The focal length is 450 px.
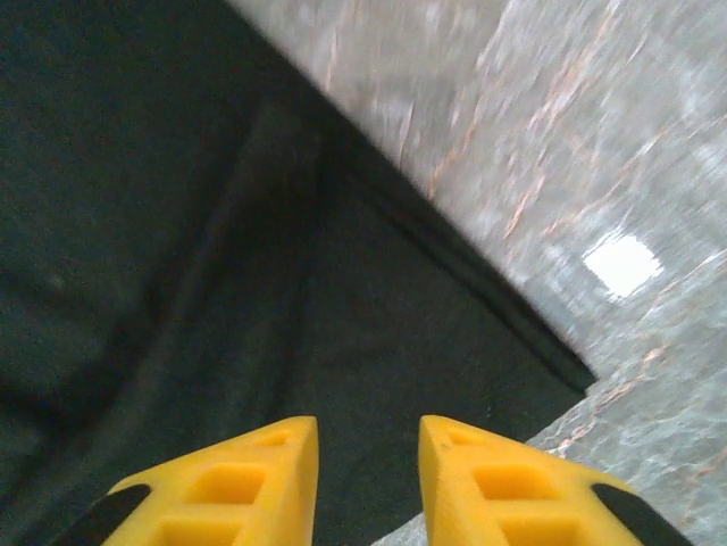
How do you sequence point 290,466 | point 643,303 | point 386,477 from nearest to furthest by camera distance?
point 290,466, point 643,303, point 386,477

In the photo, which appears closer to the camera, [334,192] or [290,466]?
[290,466]

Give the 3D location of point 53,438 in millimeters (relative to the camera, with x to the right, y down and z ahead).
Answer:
(-122, 66, 171)

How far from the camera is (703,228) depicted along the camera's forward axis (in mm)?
129

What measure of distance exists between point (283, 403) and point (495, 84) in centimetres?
12.3

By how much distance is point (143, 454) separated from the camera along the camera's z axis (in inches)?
6.70

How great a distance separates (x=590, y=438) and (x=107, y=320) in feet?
0.567

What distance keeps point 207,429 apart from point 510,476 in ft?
0.417

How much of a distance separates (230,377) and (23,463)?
0.326 feet

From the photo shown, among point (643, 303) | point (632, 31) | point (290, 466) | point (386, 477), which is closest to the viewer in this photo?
point (290, 466)

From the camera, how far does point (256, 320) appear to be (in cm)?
14.8

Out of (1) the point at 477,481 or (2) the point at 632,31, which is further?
(2) the point at 632,31

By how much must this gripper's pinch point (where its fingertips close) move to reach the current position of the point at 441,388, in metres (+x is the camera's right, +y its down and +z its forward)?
(0.024, 0.005, 0.058)

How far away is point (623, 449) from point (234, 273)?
0.147 meters

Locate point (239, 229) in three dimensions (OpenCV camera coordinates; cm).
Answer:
(-4.0, -1.2, 13.8)

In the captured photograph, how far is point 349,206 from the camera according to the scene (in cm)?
13.4

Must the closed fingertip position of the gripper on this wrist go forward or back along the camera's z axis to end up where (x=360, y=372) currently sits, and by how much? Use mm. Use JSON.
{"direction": "forward", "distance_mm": 58}

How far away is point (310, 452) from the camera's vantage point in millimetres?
81

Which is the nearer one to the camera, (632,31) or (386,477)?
(632,31)

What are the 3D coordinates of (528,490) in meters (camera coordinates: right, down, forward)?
(0.026, 0.036, 0.071)

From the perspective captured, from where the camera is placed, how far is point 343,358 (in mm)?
150

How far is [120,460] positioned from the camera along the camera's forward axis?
172 mm

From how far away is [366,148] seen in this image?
0.129 meters

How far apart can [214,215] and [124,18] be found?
58 millimetres

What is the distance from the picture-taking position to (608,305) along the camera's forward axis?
0.138 meters

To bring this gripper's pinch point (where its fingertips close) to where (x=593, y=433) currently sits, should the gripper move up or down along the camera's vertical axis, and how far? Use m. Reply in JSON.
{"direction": "down", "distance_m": 0.022}

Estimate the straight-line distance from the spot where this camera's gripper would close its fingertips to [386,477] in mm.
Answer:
83
